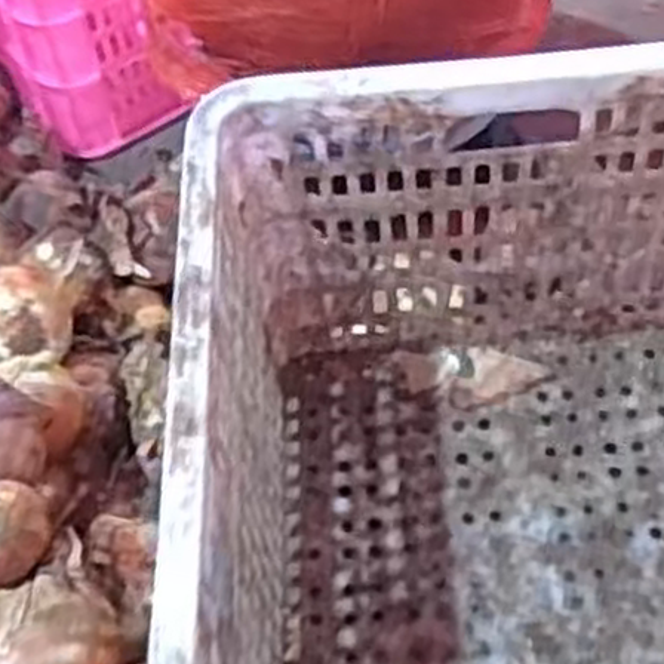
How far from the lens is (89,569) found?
0.729m

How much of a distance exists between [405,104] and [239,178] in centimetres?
10.6

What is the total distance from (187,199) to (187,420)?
0.128 meters

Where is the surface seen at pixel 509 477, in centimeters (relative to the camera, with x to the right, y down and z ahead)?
(11.9, 9.7, 77.5)

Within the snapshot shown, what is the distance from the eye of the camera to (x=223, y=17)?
0.820 metres

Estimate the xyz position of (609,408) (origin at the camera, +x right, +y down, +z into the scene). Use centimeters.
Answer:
(19.3, 5.2, 79.6)

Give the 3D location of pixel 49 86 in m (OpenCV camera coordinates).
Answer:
(-0.292, -0.255, 1.159)

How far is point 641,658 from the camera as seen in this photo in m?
0.703

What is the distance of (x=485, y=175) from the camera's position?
677mm

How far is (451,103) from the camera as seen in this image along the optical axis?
0.623 metres

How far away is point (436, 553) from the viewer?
2.465ft

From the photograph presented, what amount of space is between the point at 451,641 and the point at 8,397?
0.324m

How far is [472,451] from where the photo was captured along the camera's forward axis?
2.585 feet

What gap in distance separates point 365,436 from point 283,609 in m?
0.134

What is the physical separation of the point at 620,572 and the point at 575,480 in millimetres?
66

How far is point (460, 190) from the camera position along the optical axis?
27.00 inches

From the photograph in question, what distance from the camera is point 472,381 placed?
0.813m

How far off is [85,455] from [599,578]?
0.391m
